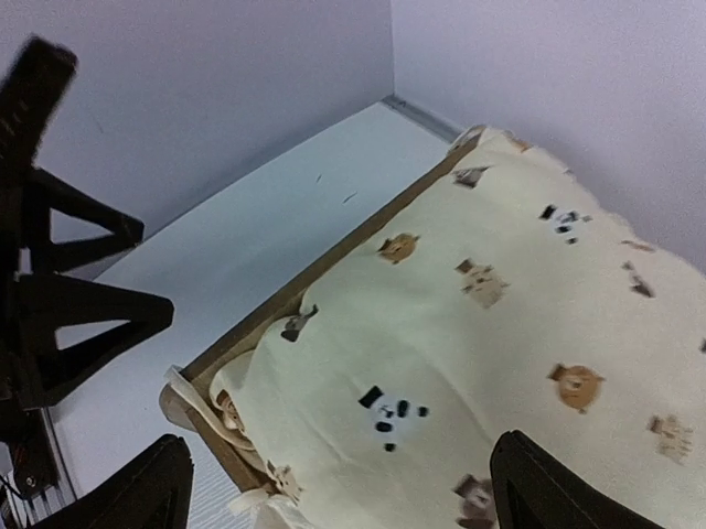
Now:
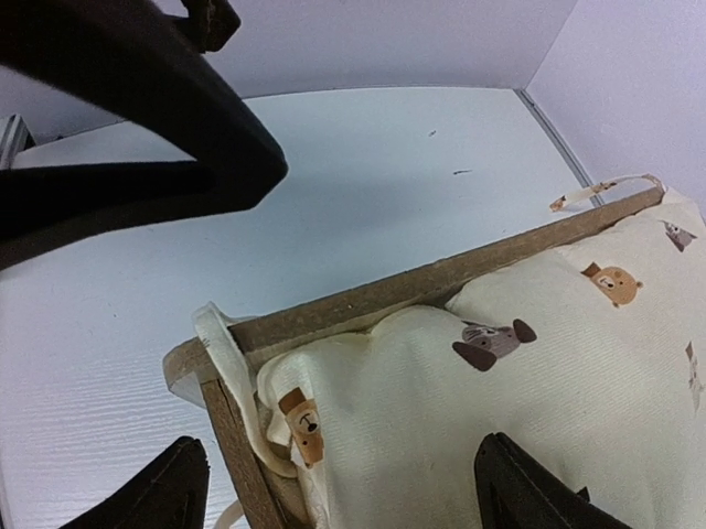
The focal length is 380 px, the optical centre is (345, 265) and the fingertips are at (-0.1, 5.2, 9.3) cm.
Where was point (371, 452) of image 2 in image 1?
[252, 404]
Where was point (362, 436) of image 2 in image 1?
[247, 399]
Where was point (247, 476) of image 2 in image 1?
[224, 453]
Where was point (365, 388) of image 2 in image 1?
[246, 374]
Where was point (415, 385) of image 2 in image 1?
[267, 362]
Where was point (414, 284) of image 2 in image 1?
[268, 309]
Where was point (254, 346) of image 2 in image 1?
[194, 376]
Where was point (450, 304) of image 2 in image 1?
[300, 310]
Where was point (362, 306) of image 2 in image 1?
[242, 333]
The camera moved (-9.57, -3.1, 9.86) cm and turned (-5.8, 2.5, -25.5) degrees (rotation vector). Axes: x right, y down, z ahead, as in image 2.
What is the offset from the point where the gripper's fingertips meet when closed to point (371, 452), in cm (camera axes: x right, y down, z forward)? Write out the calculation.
Match in image 1: (252, 404)
Lens distortion: too large to triangulate
Depth ≈ 10.8 cm
Right of the camera ≈ 0.8 cm
Down from the camera ≈ 5.8 cm
From the fingertips = (right, down, depth) - fingertips = (0.8, 5.8, 10.8) - (-0.1, 5.2, 9.3) = (0.9, 0.6, 1.5) cm
Between the fingers? maybe
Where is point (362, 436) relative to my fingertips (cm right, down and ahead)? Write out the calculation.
Match in image 1: (247, 399)
Lens distortion: too large to triangulate
Depth ≈ 11.2 cm
Right of the camera ≈ 0.5 cm
Down from the camera ≈ 5.5 cm
From the fingertips = (right, down, depth) - fingertips = (0.5, 5.5, 11.2) - (-0.1, 5.2, 9.3) = (0.6, 0.3, 1.9) cm
Between the fingers? no
